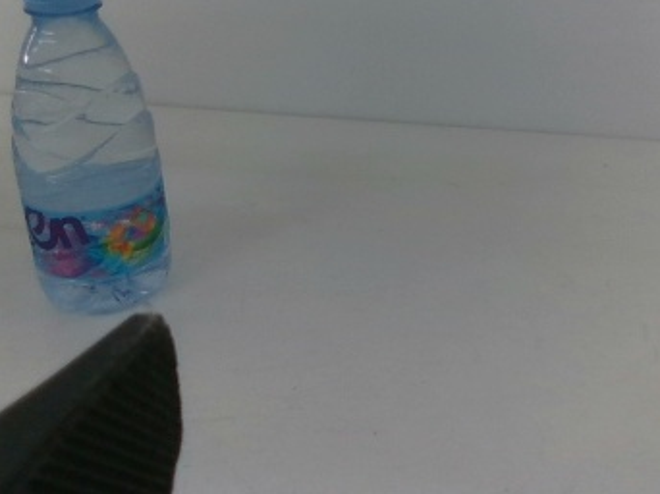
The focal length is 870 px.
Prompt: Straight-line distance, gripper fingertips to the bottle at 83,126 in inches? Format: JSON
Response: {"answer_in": 12.4}

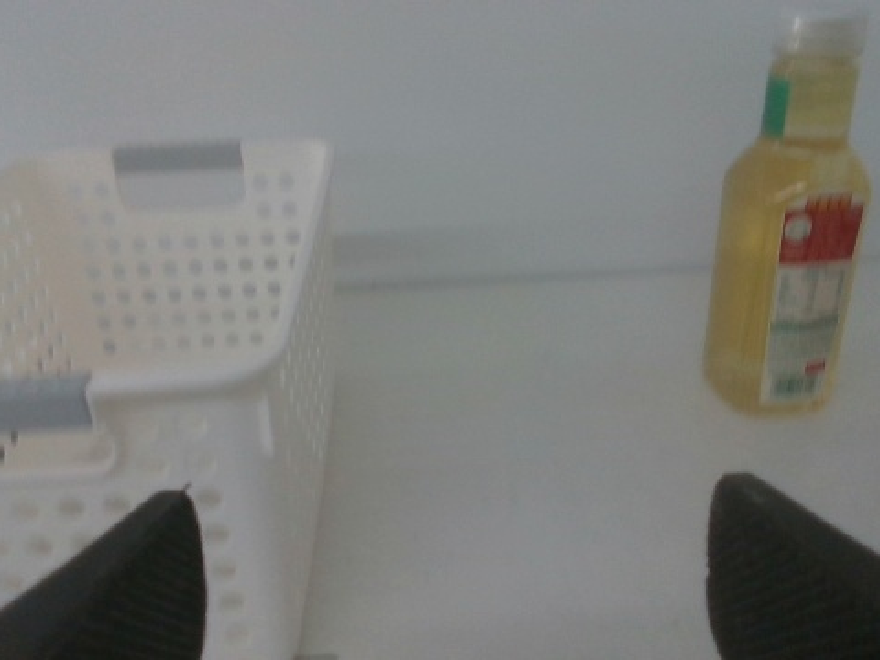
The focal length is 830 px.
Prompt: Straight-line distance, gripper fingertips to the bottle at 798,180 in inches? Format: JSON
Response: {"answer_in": 13.5}

